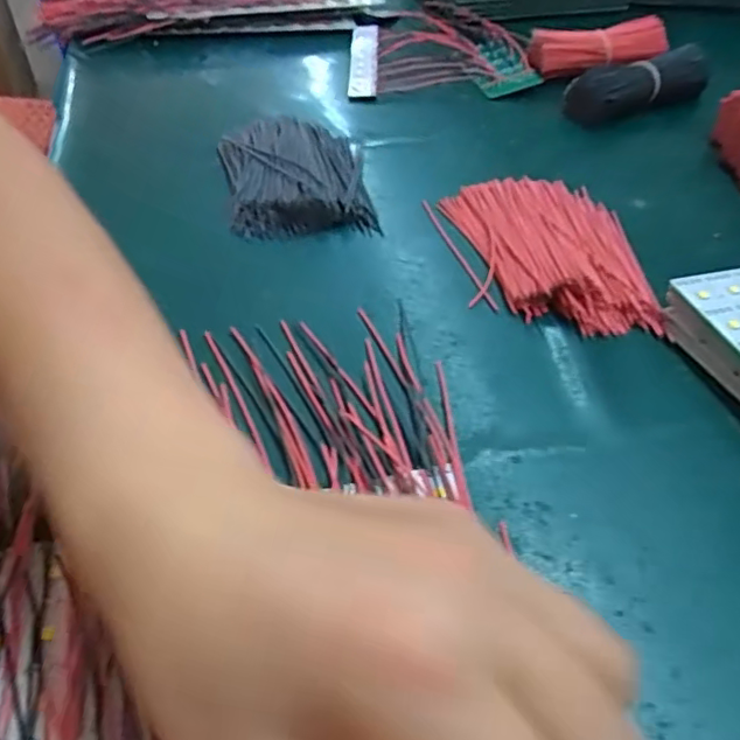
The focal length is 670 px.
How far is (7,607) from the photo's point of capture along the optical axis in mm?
246

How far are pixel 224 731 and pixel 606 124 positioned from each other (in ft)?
1.70

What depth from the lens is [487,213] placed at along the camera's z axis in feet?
1.41

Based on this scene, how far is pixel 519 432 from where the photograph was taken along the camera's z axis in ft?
1.02

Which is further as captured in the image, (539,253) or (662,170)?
(662,170)

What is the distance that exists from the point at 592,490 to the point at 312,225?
0.788 ft

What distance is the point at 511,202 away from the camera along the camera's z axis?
16.79 inches

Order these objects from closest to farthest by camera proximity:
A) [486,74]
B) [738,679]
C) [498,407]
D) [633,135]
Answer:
[738,679]
[498,407]
[633,135]
[486,74]

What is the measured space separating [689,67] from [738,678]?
1.583 feet

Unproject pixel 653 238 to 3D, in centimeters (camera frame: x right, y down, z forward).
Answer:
(18.5, -8.6, 43.6)

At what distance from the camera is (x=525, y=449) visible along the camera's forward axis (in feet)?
1.00

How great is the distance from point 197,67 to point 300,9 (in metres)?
0.12

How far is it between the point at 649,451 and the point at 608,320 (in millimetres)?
88

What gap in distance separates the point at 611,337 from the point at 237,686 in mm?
285

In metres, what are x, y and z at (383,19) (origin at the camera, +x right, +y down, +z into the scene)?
(0.014, -0.363, 0.692)

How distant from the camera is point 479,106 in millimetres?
555

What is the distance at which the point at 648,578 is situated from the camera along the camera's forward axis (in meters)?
0.26

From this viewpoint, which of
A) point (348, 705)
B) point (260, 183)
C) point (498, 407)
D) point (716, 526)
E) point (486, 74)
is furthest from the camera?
point (486, 74)

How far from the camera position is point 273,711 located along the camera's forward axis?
129mm

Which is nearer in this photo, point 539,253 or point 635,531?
point 635,531

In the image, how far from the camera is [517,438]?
1.016ft

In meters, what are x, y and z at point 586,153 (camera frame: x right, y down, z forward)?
(0.160, -0.160, 0.495)

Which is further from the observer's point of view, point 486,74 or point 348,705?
point 486,74
